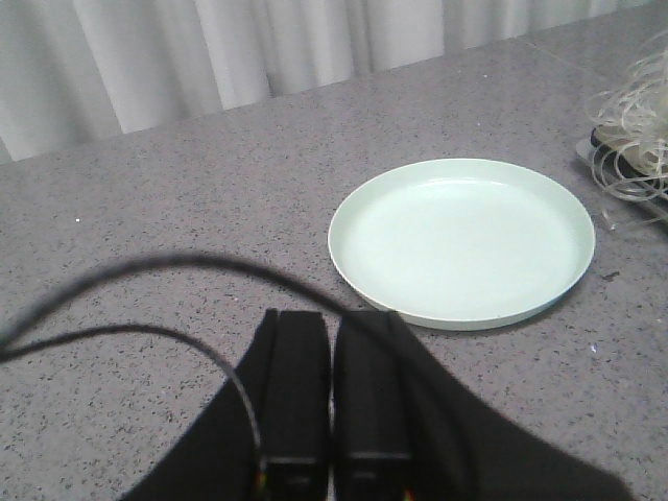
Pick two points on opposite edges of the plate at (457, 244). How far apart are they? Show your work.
True size ≈ 17.7 cm
Edges: (328, 244), (594, 244)
Size in pixels = 594 − 328 = 266 px
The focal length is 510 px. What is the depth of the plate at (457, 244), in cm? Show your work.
Distance from the camera = focal length × true size ÷ size in pixels = 510 × 17.7 ÷ 266 = 33.9 cm
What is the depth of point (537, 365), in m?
0.291
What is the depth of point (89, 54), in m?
0.600
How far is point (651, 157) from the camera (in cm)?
37.0
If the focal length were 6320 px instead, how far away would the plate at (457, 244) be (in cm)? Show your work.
Distance from the camera = focal length × true size ÷ size in pixels = 6320 × 17.7 ÷ 266 = 420.5 cm
